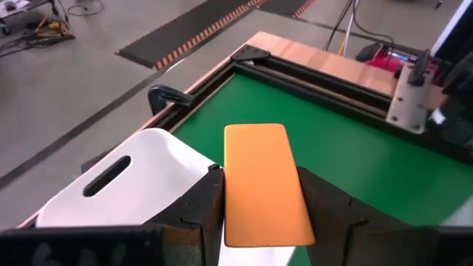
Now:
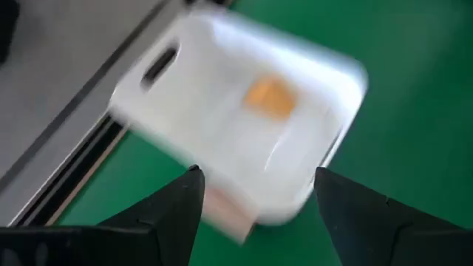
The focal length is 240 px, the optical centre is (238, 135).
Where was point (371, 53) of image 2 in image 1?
hidden
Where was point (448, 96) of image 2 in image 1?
hidden
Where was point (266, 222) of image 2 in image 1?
out of view
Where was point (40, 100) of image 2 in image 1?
out of view
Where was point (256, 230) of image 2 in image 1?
out of view
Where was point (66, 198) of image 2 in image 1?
out of view
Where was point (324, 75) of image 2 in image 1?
hidden
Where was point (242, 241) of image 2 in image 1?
out of view
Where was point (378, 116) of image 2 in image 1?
hidden
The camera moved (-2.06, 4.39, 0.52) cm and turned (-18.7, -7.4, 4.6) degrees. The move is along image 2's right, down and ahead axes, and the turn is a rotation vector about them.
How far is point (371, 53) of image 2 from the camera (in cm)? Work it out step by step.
Same point in image 1: hidden, so can't triangulate
Depth by eye ≈ 25.4 cm
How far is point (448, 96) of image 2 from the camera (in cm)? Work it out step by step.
Same point in image 1: hidden, so can't triangulate
Depth by eye ≈ 22.6 cm
